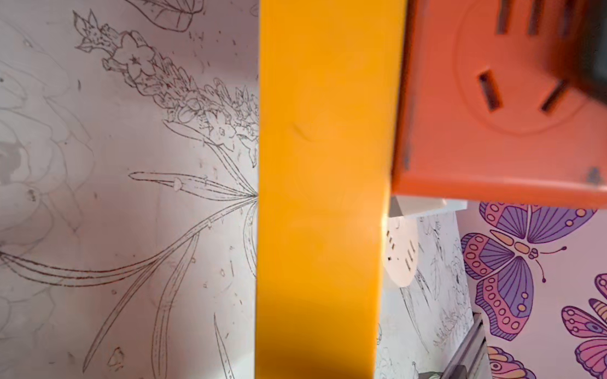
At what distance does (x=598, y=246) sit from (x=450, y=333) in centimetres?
27.5

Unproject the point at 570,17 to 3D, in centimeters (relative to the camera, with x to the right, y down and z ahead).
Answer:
(4.7, -2.8, 7.3)

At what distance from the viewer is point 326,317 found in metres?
0.08

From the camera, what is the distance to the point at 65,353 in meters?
0.11

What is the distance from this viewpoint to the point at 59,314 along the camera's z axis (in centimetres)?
11.3

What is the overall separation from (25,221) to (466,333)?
582mm

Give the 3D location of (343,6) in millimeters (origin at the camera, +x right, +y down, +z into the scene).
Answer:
(7, -31, 73)

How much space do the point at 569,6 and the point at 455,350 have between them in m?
0.50

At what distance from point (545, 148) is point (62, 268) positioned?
0.453ft

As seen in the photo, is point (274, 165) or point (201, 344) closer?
point (274, 165)

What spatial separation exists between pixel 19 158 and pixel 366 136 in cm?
11.2

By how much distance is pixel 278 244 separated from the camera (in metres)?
0.07

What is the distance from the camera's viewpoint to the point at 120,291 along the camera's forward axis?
0.13 m

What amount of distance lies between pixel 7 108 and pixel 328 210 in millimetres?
112

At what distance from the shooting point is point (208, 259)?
171 millimetres

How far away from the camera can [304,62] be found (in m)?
0.07

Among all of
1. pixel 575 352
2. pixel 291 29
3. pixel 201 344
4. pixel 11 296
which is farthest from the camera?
pixel 575 352

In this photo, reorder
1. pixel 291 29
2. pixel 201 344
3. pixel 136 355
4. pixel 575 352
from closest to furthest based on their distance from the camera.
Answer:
pixel 291 29 → pixel 136 355 → pixel 201 344 → pixel 575 352

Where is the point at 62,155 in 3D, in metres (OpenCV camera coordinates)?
(-0.085, -0.011, 0.126)

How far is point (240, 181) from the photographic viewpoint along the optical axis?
201mm

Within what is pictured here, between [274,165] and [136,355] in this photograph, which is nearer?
[274,165]

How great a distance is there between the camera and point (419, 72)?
73mm

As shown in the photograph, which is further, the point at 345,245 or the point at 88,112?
the point at 88,112
